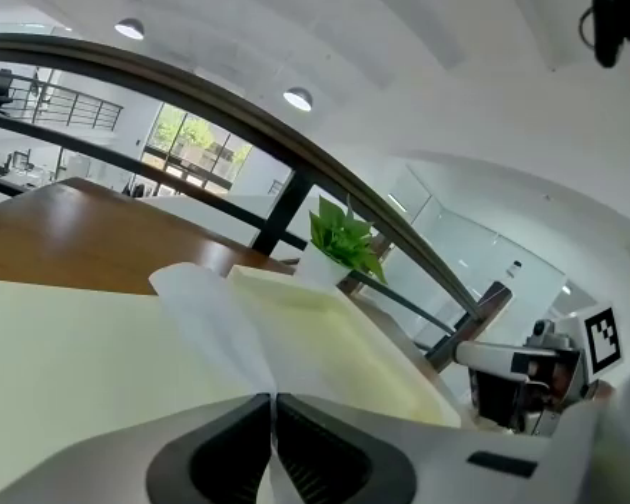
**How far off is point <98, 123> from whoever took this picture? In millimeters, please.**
about 3375 millimeters

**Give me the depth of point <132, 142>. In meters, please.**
about 4.277 meters

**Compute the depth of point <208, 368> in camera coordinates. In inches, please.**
about 6.3 inches

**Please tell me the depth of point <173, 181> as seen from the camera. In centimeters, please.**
about 44.2 centimeters

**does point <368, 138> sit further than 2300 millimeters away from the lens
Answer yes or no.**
yes

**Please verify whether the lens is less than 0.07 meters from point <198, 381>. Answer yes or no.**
no

